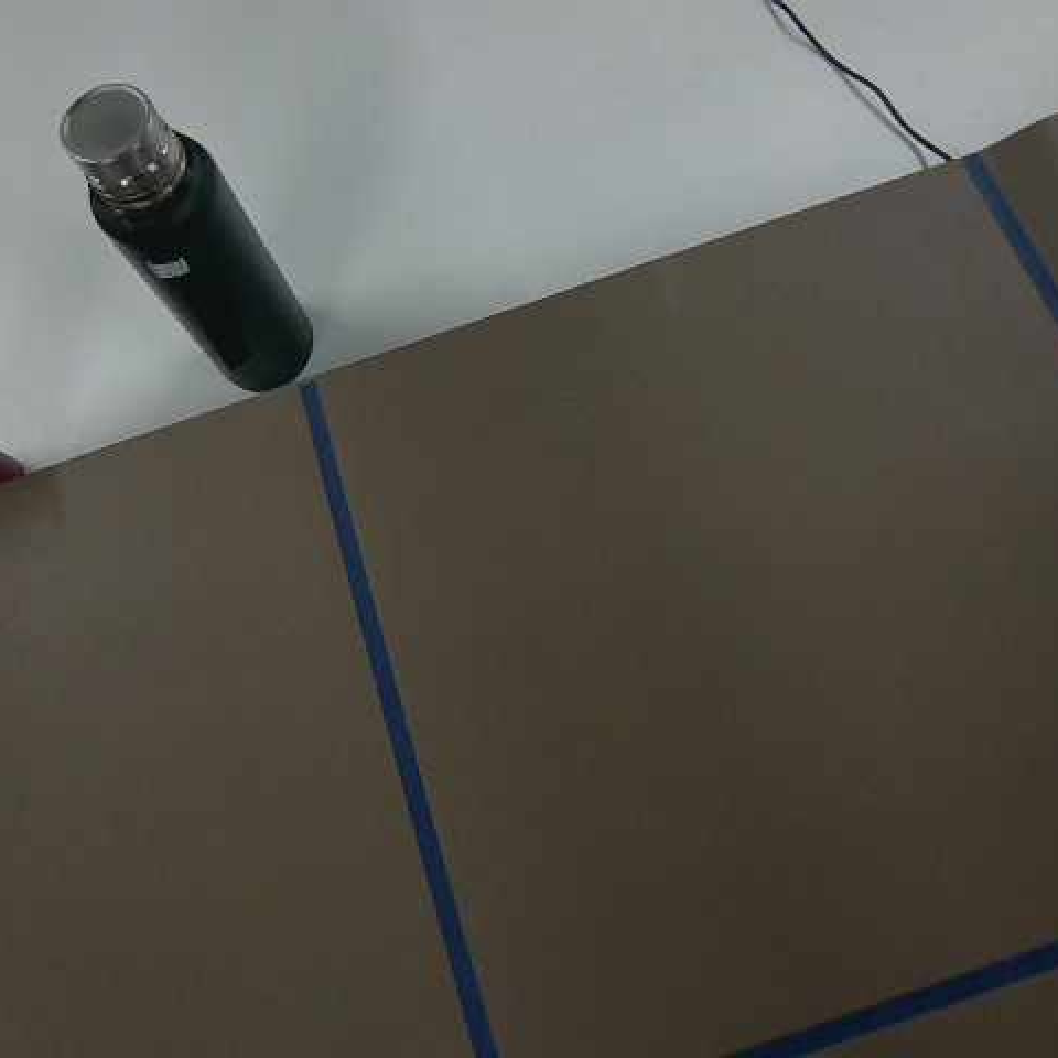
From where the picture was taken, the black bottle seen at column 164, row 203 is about 20.5 inches away.
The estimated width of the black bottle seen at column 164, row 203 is 2.6 inches.
